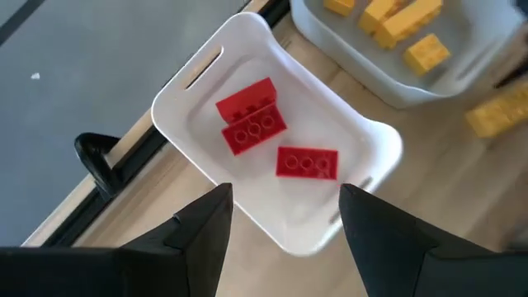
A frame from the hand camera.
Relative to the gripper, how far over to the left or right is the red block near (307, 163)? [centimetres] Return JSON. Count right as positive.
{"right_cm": 3.3}
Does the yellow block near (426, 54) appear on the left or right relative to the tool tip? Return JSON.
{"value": "right"}
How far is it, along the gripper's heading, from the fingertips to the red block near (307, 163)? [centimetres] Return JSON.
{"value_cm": 16.5}
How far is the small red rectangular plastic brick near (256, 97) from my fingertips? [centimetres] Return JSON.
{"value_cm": 18.7}
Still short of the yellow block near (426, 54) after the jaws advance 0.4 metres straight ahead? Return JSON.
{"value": false}
